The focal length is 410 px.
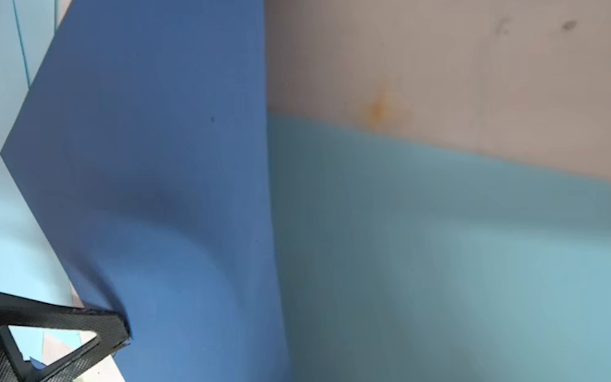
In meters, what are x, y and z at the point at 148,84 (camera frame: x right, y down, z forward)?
(-0.060, -0.038, 0.152)

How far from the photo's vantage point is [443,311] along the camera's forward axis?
12.7 centimetres

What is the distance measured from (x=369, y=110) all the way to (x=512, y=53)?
0.118 feet

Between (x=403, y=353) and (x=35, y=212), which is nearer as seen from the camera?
(x=403, y=353)

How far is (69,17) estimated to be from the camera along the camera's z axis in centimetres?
16.5

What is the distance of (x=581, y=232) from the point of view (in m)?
0.10

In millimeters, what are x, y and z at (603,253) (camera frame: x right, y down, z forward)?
(69, 14, 103)

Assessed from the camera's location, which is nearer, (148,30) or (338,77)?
(338,77)

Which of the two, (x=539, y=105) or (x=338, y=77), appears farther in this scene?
(x=338, y=77)

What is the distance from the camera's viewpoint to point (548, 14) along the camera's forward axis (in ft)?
0.31

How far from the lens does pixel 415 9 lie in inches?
4.22

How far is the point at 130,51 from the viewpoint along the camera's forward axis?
152 millimetres

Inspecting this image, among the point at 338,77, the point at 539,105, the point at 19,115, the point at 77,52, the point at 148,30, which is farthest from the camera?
the point at 19,115

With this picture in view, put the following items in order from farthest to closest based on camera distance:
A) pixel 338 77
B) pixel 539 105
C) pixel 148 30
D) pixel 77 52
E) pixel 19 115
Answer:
pixel 19 115 > pixel 77 52 > pixel 148 30 > pixel 338 77 > pixel 539 105

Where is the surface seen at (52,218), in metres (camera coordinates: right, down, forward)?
(-0.145, 0.015, 0.221)

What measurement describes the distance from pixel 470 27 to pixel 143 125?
0.12m

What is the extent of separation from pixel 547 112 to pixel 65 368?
23.4cm

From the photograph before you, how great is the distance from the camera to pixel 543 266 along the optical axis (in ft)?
0.36

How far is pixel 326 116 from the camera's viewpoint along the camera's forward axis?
0.413 ft

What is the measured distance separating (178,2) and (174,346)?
0.15m

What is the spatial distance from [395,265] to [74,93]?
6.08 inches

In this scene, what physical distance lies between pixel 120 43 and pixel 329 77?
88 mm

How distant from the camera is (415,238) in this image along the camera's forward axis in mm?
124
